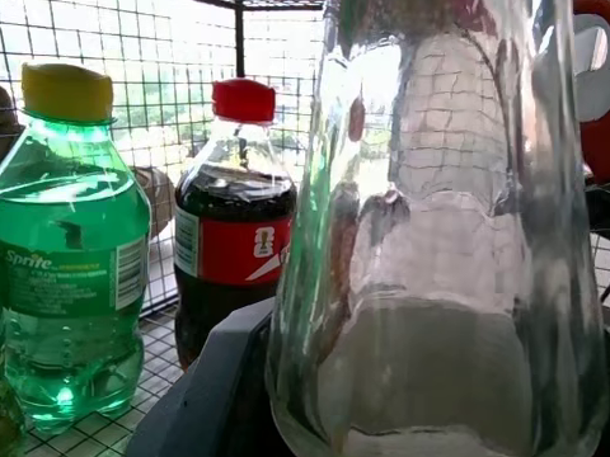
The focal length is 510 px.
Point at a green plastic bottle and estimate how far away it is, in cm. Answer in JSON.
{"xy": [60, 246], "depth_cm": 18.6}
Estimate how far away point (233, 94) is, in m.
0.223
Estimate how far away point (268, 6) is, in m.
0.362
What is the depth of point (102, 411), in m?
0.235
